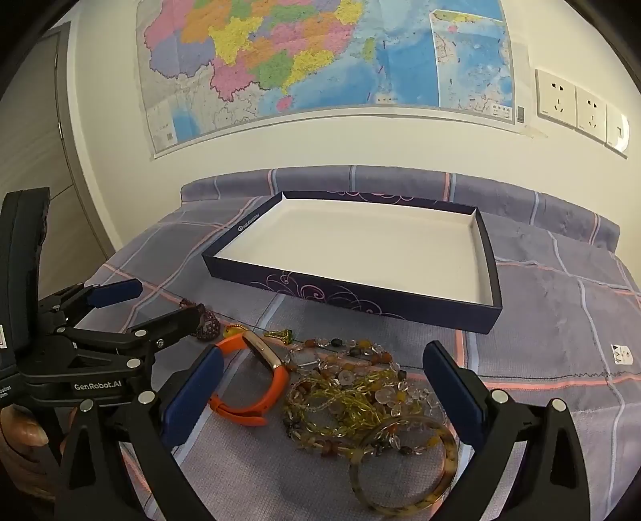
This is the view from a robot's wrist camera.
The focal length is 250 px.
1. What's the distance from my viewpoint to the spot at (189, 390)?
2.8 inches
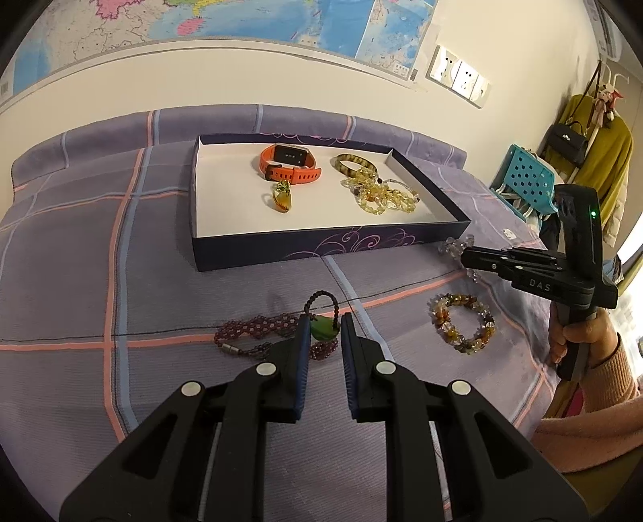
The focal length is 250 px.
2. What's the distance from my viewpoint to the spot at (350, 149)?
13.3 inches
